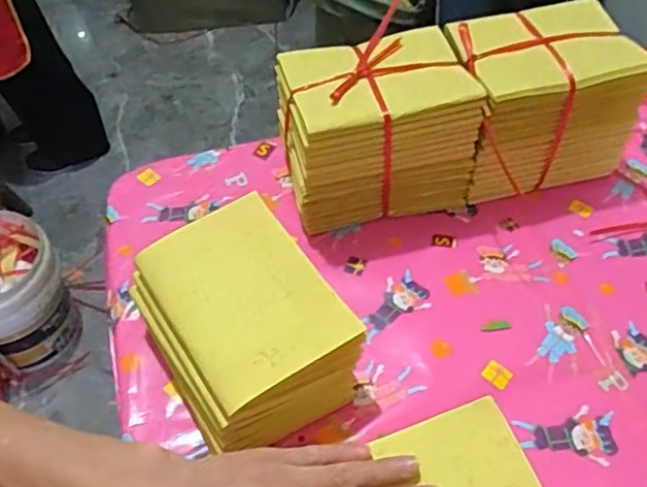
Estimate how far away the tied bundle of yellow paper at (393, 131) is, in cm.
58.3
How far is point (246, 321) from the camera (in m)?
0.44
